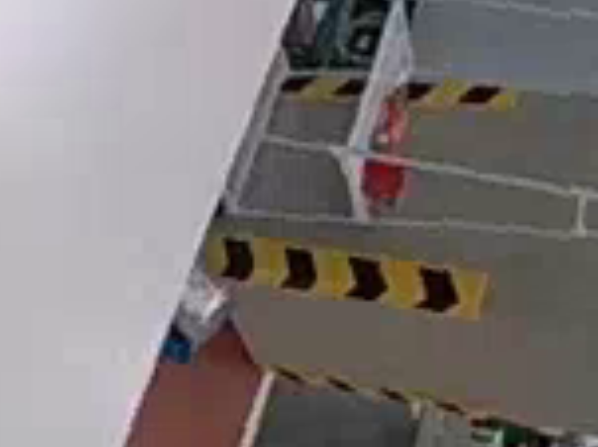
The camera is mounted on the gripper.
Out of point (263, 441) and point (580, 69), the one further from the camera is point (263, 441).
Seen from the camera, point (275, 259) lies at a depth of 8.0 ft.
Point (437, 361) lies at roughly 8.5 ft from the camera.
Point (580, 69) lies at a distance from point (310, 294) of about 3.3 ft.
Measured from the camera, point (291, 235) is 8.0 ft away.
Seen from the camera, point (560, 120) lies at a depth of 8.2 ft.
The straight-line distance between point (263, 441) and point (275, 259) is 3.7 ft.
